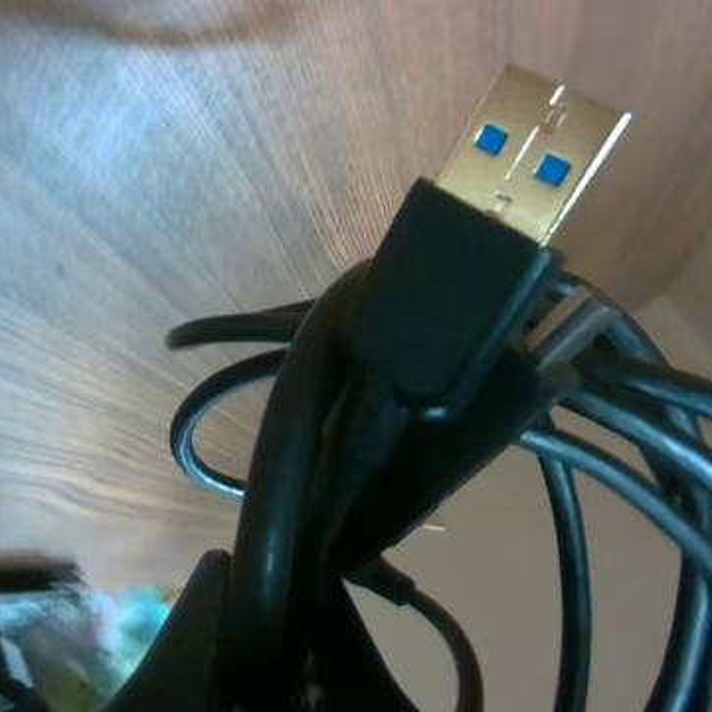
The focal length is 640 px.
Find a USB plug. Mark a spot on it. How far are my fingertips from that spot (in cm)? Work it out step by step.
Where the fingertips would meet: at (261, 584), depth ≈ 9.5 cm
USB plug: at (540, 135), depth ≈ 9.3 cm
Ahead = object depth - fingertip depth = 9.3 - 9.5 = -0.2 cm
Right of the fingertips ≈ 4.1 cm
Down from the fingertips ≈ -6.6 cm
Total distance = √(ahead² + right² + down²) = √((-0.2)² + 4.1² + (-6.6)²) = 7.8 cm
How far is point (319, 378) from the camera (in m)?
0.092
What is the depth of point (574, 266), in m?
0.583
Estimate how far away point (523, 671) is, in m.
0.801
